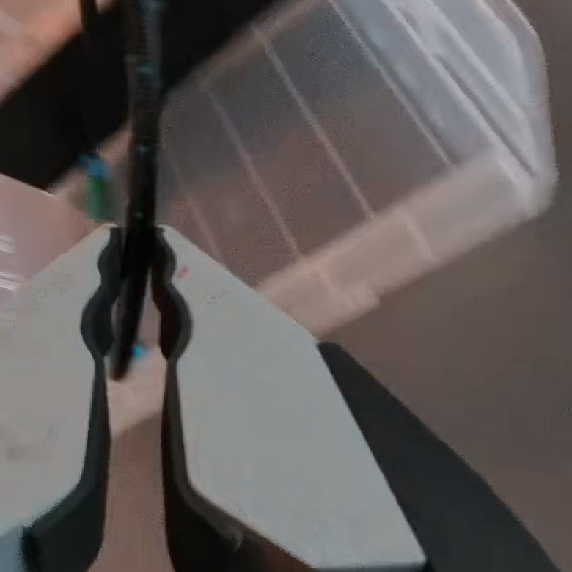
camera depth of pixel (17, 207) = 0.289 m
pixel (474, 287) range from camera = 0.248 m
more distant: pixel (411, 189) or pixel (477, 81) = pixel (411, 189)
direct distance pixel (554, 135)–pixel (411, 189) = 0.050 m
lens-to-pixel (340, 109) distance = 0.277 m
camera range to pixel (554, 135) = 0.248 m
